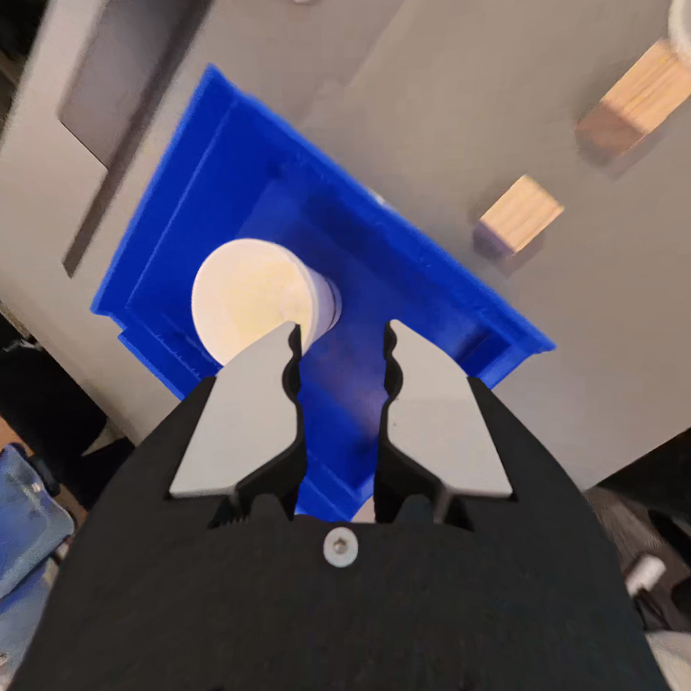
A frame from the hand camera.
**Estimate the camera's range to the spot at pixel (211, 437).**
That's 7.3 centimeters.

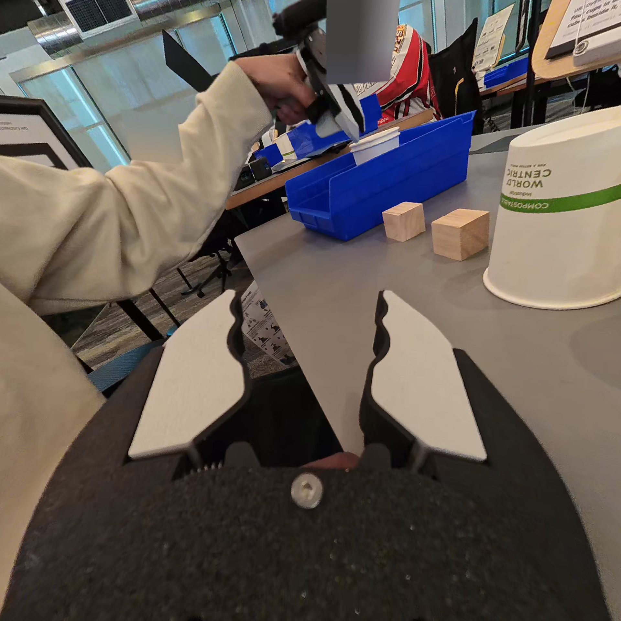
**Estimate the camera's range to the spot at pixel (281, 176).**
That's 77.5 centimeters.

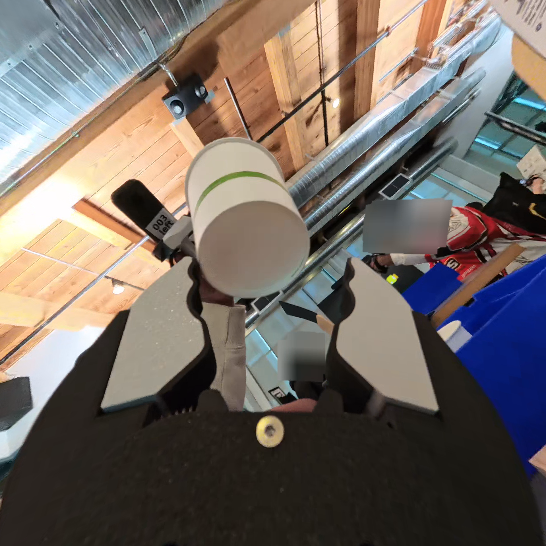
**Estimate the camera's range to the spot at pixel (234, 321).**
That's 33.3 centimeters.

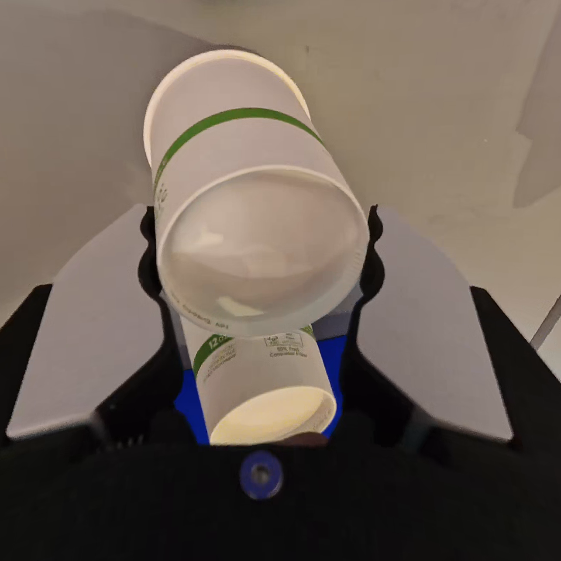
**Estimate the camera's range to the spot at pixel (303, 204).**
That's 9.4 centimeters.

